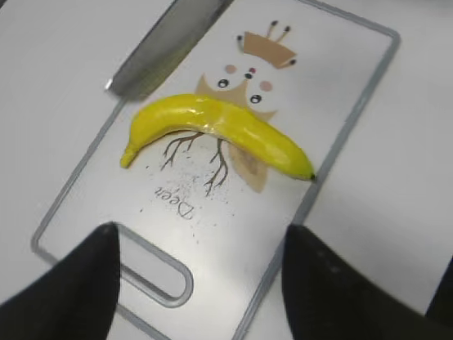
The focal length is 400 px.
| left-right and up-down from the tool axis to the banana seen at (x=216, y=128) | Right: 1.7 centimeters, down: 3.9 centimeters |
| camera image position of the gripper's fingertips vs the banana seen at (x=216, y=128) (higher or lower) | Lower |
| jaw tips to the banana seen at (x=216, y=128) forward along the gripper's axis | 25.2 centimeters |
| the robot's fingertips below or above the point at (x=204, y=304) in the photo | Above |
